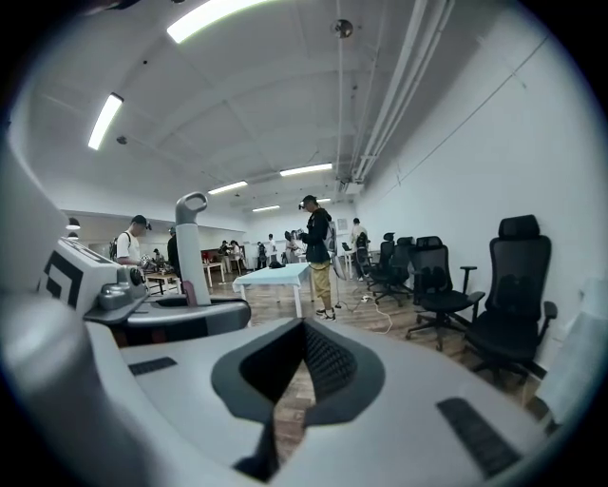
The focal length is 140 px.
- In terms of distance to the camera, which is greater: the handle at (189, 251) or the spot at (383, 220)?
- I think the spot at (383, 220).
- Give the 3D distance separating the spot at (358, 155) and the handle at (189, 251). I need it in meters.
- Approximately 3.90 m.
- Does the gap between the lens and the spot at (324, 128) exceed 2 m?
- Yep.
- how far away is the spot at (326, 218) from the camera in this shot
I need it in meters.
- Maybe 1.81 m.
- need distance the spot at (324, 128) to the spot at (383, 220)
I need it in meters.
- I get 2.52 m.
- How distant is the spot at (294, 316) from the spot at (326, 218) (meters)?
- About 1.53 m apart.
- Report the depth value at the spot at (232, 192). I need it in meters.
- That's 4.64 m.
